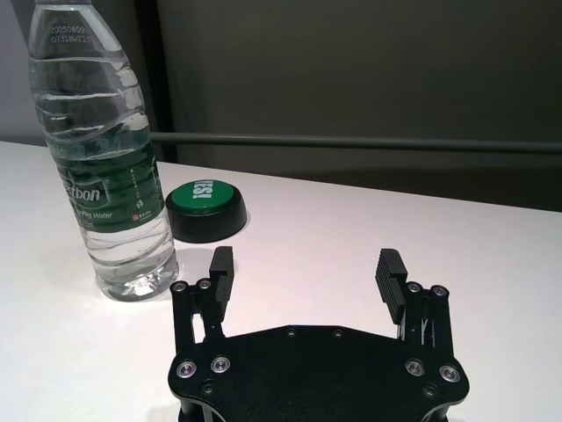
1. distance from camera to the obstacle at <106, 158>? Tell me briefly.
The depth of the obstacle at <106, 158> is 0.206 m.
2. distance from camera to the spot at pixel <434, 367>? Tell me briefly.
The depth of the spot at pixel <434, 367> is 0.102 m.
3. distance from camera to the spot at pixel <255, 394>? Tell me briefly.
The depth of the spot at pixel <255, 394> is 0.095 m.
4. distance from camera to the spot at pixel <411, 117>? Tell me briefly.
The depth of the spot at pixel <411, 117> is 0.829 m.
